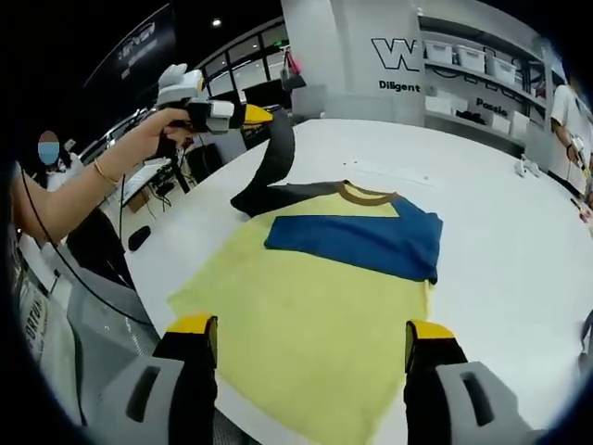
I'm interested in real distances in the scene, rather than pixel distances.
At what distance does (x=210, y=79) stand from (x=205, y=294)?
527.9 cm

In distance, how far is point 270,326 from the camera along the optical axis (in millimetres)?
231

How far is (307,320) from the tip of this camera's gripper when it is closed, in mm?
119

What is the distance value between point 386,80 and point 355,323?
270.6cm

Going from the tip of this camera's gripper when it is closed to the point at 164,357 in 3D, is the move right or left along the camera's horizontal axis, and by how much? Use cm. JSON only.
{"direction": "left", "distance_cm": 7.0}

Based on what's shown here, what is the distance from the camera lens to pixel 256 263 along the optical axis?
1.025ft

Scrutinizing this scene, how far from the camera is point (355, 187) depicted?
423 mm

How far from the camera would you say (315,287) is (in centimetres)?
26.4

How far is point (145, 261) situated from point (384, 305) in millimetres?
540

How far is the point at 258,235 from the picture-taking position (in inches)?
14.19

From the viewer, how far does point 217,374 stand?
0.185 metres

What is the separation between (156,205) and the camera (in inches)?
97.62

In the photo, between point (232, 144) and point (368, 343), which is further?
point (232, 144)

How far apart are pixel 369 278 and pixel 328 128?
2.702 ft

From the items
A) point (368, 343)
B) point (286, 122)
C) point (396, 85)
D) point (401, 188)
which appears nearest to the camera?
point (368, 343)

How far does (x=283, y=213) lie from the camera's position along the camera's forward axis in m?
0.393

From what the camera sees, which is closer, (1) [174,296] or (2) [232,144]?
(1) [174,296]

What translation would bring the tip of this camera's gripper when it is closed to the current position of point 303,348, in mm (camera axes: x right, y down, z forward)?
(-15, 83, 77)

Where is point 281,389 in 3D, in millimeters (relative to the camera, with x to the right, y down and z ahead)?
(-29, 180, 168)

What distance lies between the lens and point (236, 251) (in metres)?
0.341

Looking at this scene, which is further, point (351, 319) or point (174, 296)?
point (174, 296)

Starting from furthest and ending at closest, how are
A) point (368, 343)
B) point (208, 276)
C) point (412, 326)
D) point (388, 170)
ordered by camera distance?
point (388, 170)
point (208, 276)
point (368, 343)
point (412, 326)

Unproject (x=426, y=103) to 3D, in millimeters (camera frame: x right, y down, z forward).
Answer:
(1161, -1248, 1317)

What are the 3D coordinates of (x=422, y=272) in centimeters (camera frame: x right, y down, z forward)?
(16.3, 5.6, 23.8)

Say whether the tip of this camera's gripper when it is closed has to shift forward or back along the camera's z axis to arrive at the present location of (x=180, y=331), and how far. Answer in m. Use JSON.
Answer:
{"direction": "back", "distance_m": 0.054}

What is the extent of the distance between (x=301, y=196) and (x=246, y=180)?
234 mm

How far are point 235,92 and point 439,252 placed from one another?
326.2 centimetres
